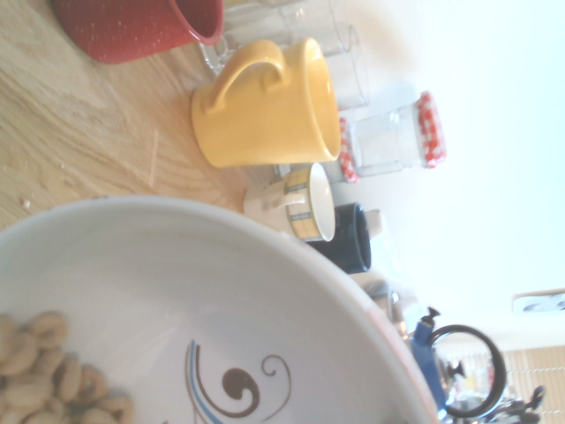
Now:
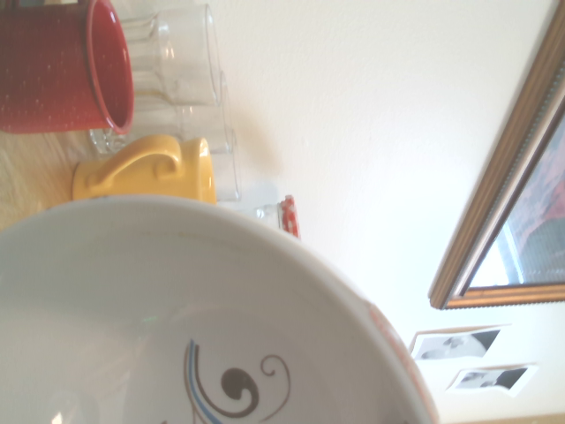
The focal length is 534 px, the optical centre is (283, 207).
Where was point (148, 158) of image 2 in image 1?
[252, 69]
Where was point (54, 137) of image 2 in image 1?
[162, 63]
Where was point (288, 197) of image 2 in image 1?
[423, 94]
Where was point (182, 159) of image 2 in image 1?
[286, 65]
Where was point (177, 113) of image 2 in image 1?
[285, 19]
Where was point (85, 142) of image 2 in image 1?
[200, 67]
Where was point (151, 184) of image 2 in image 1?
[260, 97]
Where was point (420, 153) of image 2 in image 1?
out of view
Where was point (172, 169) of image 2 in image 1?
[277, 77]
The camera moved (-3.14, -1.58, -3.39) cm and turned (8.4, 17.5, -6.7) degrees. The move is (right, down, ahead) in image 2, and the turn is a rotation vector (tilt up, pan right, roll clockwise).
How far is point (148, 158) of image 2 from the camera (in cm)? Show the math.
Match in image 1: (252, 69)
Lens distortion: small
With the camera's turn undone = (252, 69) rotated by (-8.4, -17.5, 6.7) degrees = (96, 132)
Disparity in x = 96 − 148 = -52 px
Pixels from centre = 96 − 283 = -187 px
Depth = (focal length × move right − pixels from centre × move ahead) ÷ disparity = (534 × (-3.14) − (-187) × (-3.39)) ÷ (-52) = (-1676.76 − 633.93) ÷ (-52) = -2310.69 ÷ (-52) = 44.4 cm
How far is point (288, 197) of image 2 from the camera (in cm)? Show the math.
Match in image 1: (423, 94)
Lens distortion: small
With the camera's turn undone = (423, 94) rotated by (-8.4, -17.5, 6.7) degrees = (263, 184)
Disparity in x = 263 − 288 = -25 px
Pixels from centre = 263 − 283 = -20 px
Depth = (focal length × move right − pixels from centre × move ahead) ÷ disparity = (534 × (-3.14) − (-20) × (-3.39)) ÷ (-25) = (-1676.76 − 67.8) ÷ (-25) = -1744.56 ÷ (-25) = 69.8 cm
